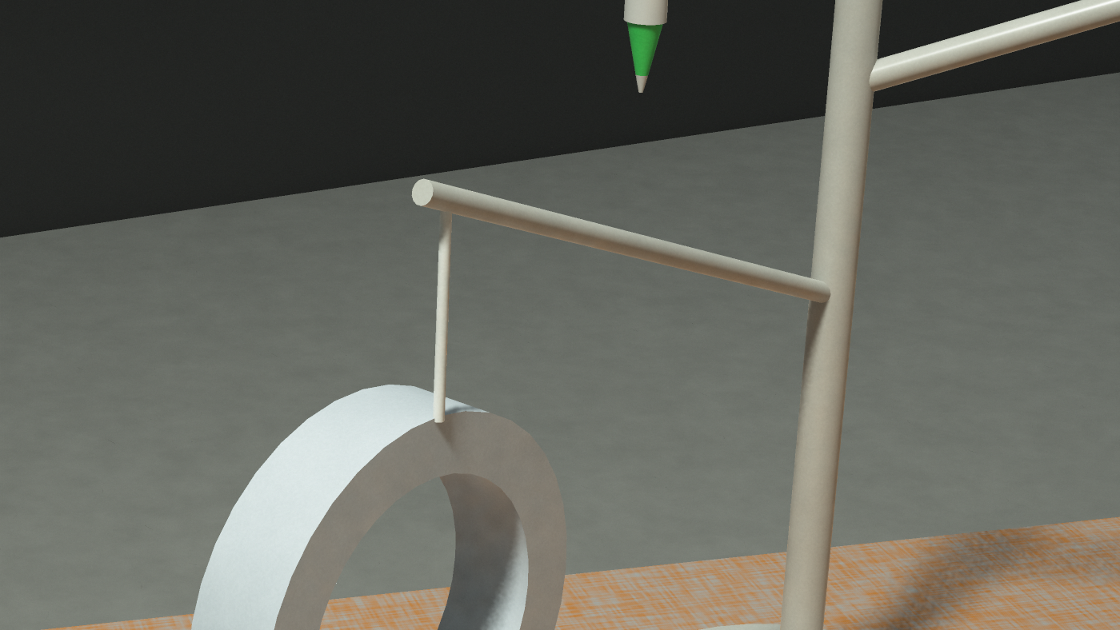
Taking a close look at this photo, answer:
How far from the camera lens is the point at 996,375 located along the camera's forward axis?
3332 mm

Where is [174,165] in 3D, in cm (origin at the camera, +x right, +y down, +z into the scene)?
(-62.7, -24.3, 385.6)

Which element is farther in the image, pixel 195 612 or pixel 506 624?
pixel 506 624

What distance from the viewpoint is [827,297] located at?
2.168 feet

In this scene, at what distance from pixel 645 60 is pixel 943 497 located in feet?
7.140

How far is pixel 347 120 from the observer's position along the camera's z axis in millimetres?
4034

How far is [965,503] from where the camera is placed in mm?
2892

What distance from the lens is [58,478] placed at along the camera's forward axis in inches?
111.31

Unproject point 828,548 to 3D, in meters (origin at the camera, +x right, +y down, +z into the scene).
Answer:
(0.078, 0.068, 0.689)

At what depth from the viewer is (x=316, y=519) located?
52.0 cm

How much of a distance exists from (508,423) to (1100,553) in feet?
1.211

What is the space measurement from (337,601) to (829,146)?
0.252 metres

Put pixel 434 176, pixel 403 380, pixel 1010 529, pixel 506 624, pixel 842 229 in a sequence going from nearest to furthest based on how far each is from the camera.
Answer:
pixel 506 624 → pixel 842 229 → pixel 1010 529 → pixel 403 380 → pixel 434 176

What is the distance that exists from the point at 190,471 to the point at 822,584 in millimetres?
2241

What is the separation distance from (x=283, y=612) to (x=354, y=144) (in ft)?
11.713

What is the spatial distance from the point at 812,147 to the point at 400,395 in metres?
3.971

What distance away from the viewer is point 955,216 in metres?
4.084

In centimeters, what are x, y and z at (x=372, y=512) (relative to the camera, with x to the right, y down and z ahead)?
(-4.2, 4.4, 53.3)

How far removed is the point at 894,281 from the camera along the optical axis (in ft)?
12.194

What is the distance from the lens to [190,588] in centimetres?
256.3

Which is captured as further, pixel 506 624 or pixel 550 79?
pixel 550 79

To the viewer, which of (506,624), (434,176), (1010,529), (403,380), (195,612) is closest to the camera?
(195,612)

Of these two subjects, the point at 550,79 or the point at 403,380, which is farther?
the point at 550,79
